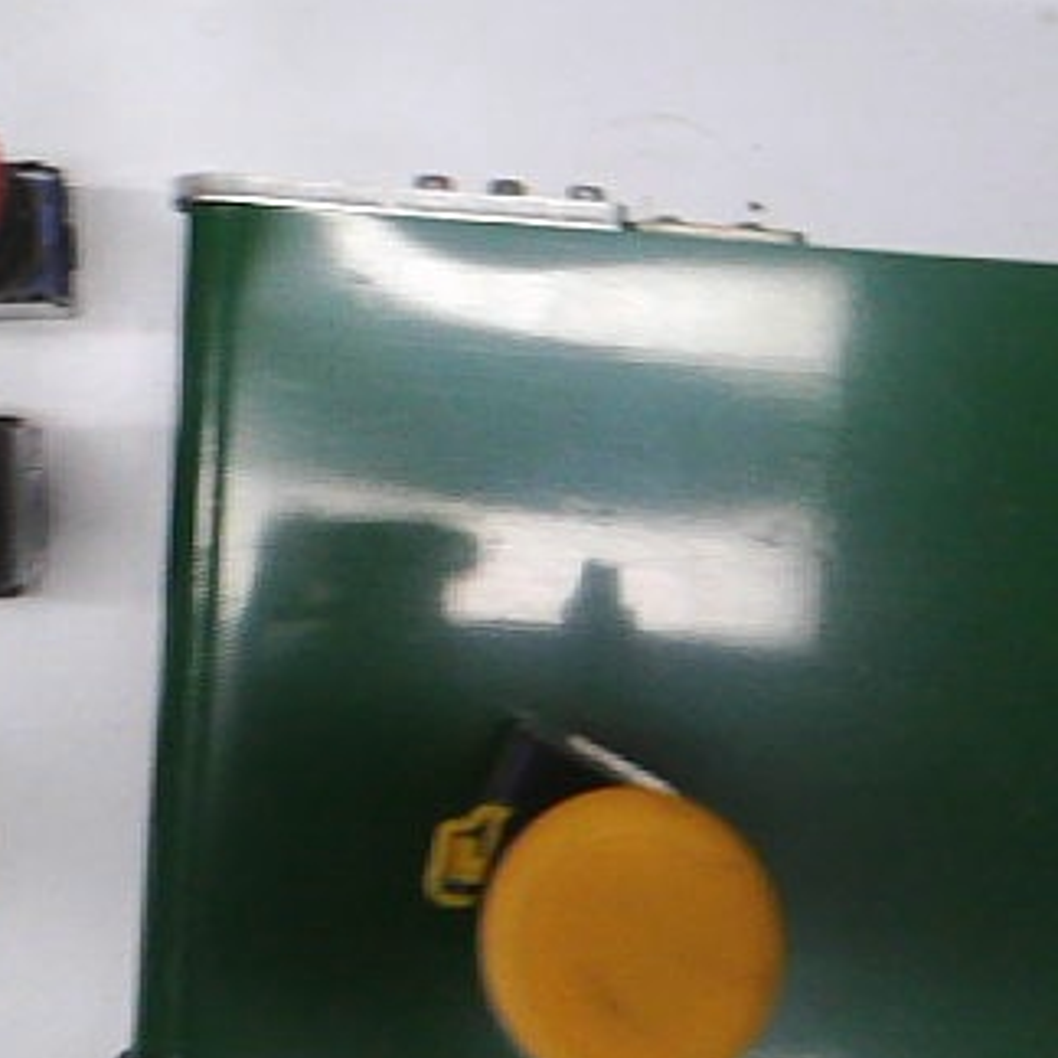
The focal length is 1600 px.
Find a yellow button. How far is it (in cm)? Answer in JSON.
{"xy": [628, 912], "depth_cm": 20.3}
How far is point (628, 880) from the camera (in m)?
0.204
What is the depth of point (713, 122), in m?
0.362
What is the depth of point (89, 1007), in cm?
33.2
